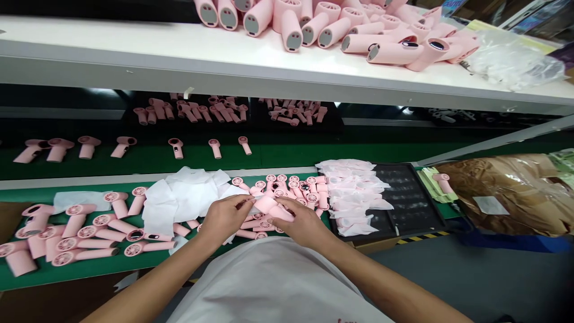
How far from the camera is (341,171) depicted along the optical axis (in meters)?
0.65

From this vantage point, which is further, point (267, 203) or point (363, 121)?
point (363, 121)

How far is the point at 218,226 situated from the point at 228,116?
668mm

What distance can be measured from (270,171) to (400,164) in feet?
2.47

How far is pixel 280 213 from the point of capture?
0.984ft

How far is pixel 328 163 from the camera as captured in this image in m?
0.67

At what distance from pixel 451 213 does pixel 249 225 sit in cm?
103.4

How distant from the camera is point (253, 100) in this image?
32.37 inches

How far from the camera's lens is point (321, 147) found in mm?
751

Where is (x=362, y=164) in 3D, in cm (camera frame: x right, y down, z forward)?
(39.3, 2.0, 69.6)

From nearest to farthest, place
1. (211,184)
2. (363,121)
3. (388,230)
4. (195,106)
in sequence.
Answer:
(211,184), (388,230), (195,106), (363,121)

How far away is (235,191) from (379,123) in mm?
1061

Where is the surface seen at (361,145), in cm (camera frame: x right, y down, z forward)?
(44.7, -12.3, 80.3)

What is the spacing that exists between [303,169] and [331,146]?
24.0cm

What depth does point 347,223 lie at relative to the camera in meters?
0.55

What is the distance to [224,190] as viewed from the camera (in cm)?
49.8

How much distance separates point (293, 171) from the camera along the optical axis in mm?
655

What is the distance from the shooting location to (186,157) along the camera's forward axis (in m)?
0.61

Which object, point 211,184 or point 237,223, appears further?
point 211,184

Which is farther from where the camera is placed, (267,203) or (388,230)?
(388,230)

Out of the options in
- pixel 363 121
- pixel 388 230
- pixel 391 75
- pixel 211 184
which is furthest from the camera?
pixel 363 121

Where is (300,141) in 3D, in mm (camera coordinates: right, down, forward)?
(94, -144, 748)

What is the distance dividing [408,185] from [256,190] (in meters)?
0.81
